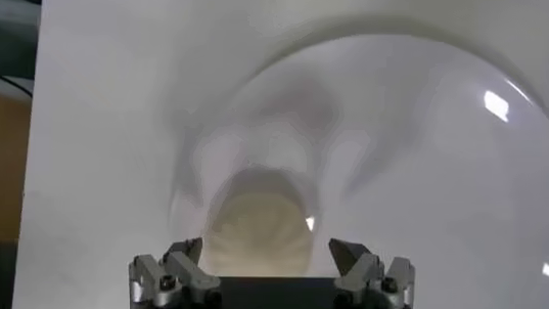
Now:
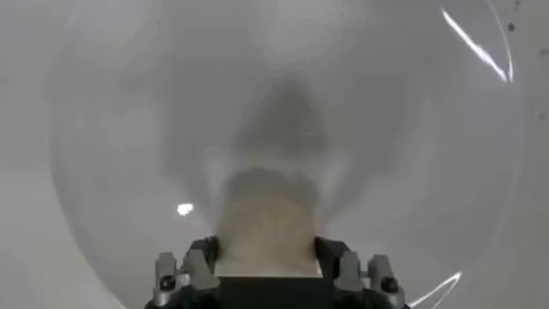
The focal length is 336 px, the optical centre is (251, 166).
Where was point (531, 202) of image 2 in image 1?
out of view
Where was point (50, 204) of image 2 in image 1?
hidden
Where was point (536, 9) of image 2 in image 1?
out of view
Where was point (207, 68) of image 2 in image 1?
[307, 179]
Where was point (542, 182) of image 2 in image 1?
out of view
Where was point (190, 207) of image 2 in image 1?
hidden
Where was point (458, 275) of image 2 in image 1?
out of view
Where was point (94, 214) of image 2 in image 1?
hidden
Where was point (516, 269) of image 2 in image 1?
out of view
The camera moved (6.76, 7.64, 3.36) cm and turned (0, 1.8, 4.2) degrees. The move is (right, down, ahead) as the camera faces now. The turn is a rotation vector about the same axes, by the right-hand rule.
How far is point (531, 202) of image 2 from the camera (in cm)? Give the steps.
Same point in image 1: out of view, so can't triangulate
Depth by eye: about 25.2 cm
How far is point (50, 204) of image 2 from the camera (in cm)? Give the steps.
Same point in image 1: hidden, so can't triangulate
Depth by eye: about 24.4 cm
